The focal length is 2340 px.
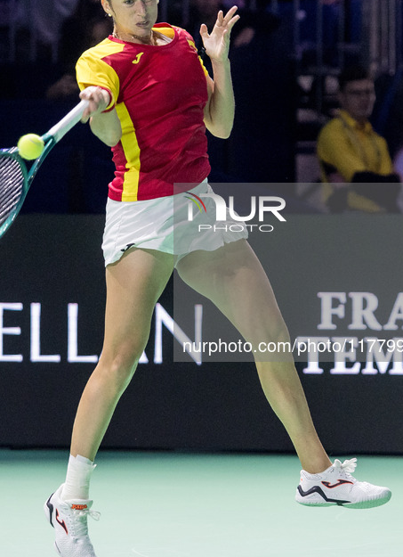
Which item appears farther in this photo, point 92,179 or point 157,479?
point 92,179

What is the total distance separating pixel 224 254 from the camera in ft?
22.7

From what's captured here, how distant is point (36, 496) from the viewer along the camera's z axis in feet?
29.4

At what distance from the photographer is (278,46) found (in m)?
14.6

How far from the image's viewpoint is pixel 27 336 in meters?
10.6

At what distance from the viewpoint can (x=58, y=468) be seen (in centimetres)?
1007

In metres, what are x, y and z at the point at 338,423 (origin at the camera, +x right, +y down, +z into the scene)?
(0.61, 0.64, 10.42)

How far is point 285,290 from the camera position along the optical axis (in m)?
10.5

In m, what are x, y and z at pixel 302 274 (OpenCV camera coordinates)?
(0.45, -0.02, 10.45)

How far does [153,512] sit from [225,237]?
1780 millimetres

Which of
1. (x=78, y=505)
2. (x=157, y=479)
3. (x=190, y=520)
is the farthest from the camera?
(x=157, y=479)

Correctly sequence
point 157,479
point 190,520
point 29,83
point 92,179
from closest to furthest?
point 190,520 → point 157,479 → point 92,179 → point 29,83

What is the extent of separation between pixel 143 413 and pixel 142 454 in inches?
7.5

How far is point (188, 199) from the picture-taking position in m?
6.87

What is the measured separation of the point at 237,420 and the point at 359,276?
33.7 inches

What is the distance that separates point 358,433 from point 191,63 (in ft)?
12.4

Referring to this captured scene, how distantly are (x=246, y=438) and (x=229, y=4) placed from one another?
5625mm

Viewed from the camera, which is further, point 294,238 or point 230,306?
point 294,238

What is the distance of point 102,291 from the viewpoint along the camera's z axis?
418 inches

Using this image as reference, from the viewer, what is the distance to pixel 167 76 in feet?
22.4

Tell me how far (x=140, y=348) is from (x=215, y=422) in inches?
146

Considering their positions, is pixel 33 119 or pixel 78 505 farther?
pixel 33 119

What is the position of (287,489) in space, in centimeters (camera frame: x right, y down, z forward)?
(34, 83, 925)
